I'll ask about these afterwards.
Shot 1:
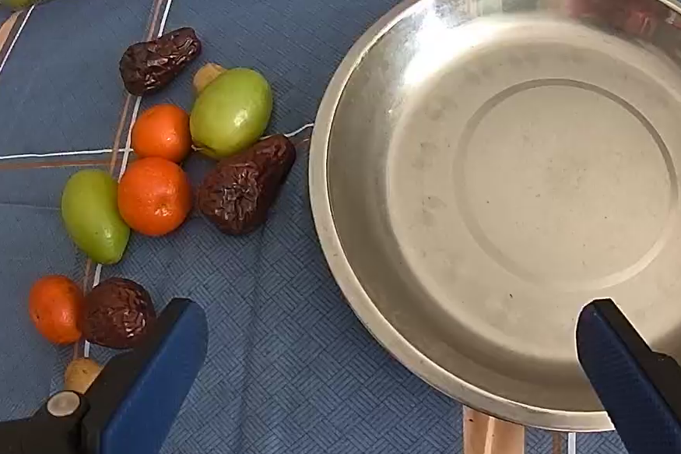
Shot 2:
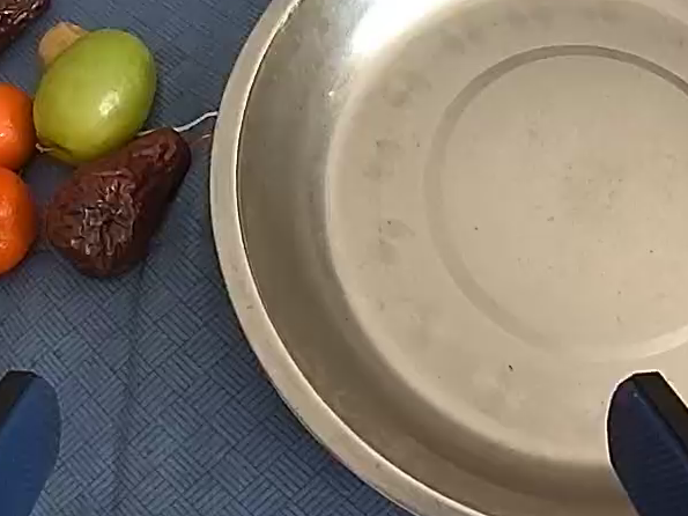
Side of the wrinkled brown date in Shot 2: left.
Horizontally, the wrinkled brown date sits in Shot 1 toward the left.
